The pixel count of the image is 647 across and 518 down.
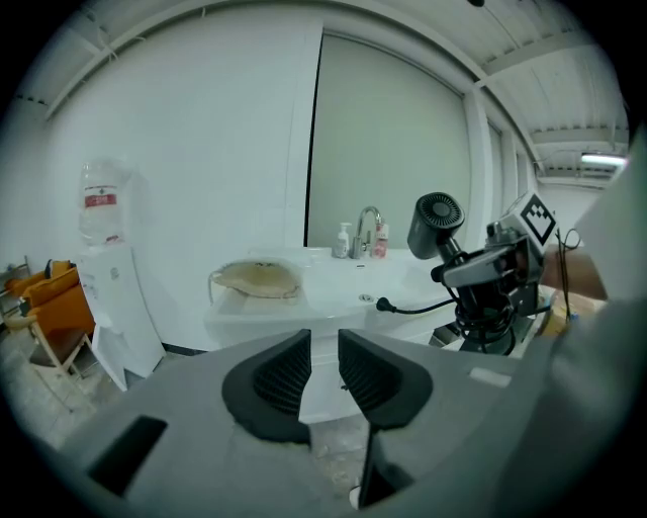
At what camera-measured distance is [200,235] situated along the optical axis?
63.4 cm

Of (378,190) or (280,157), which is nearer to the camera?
(280,157)

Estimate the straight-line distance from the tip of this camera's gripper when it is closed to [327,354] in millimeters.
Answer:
302

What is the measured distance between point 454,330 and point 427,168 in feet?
3.680

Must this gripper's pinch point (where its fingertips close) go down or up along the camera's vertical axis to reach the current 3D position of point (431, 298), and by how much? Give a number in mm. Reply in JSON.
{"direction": "down", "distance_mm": 58}

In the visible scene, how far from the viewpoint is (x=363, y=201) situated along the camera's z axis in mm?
916

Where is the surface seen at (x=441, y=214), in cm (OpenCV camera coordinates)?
(16.3, -5.9, 18.0)

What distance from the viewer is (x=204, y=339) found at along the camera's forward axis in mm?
769

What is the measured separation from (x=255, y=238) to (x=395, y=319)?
663 millimetres

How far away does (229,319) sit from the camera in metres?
0.246

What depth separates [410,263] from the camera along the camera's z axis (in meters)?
0.775

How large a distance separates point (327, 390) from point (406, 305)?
376 millimetres

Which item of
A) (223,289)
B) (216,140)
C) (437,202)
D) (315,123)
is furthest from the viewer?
(315,123)

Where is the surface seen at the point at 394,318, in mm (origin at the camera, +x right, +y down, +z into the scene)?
(170, 148, 337)

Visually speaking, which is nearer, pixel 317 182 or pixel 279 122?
pixel 279 122

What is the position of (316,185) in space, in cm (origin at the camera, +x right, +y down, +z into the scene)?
(-4.5, -41.8, 84.0)

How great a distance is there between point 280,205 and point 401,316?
25.57 inches

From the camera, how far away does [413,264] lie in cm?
76.2

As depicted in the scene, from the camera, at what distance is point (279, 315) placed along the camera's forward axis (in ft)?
0.891

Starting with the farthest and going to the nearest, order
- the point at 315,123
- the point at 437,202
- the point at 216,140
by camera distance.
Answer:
the point at 315,123, the point at 216,140, the point at 437,202

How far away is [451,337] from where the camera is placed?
22.45 inches

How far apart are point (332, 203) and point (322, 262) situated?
0.393 meters

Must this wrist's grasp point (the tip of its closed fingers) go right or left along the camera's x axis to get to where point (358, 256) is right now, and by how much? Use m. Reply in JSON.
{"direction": "right", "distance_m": 0.160}

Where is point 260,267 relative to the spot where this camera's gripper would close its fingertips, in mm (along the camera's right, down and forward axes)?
(-176, -26, 270)

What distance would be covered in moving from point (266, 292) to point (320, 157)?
81.3cm

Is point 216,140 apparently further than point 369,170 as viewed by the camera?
No

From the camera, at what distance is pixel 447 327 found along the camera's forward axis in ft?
2.007
